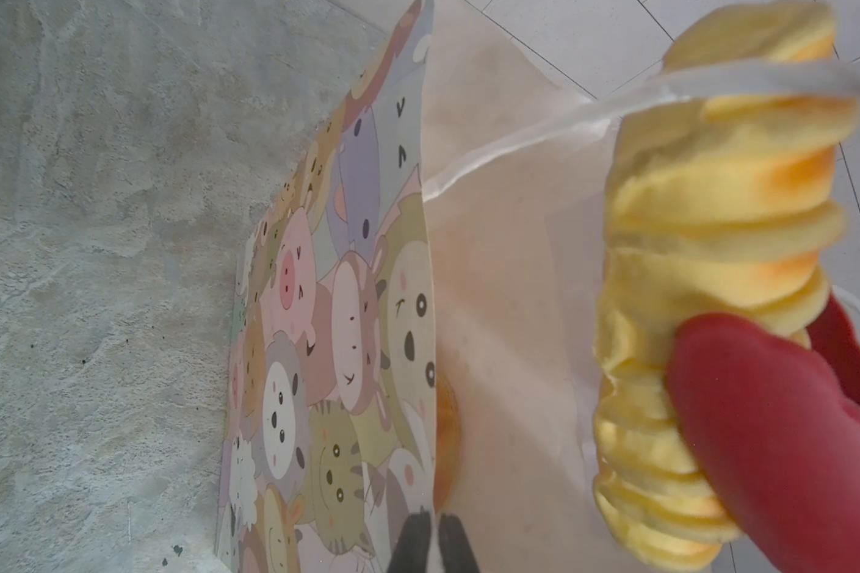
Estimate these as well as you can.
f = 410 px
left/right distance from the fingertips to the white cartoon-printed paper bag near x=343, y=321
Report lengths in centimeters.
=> left 3.0
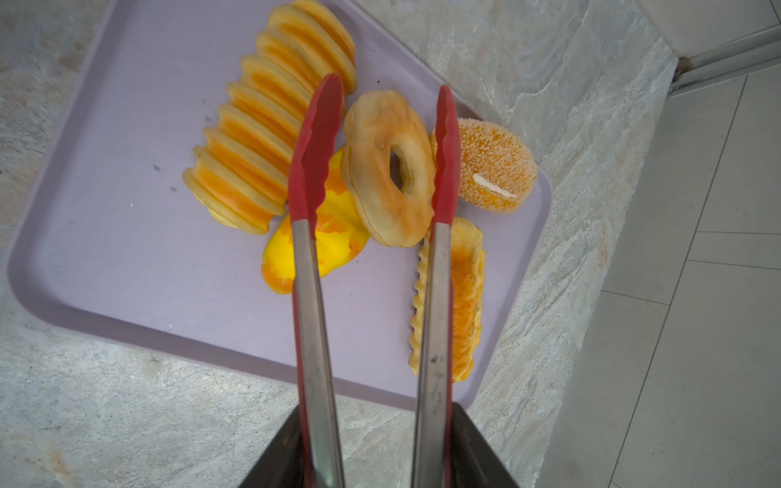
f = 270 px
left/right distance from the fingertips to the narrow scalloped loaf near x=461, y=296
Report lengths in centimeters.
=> right 7.5
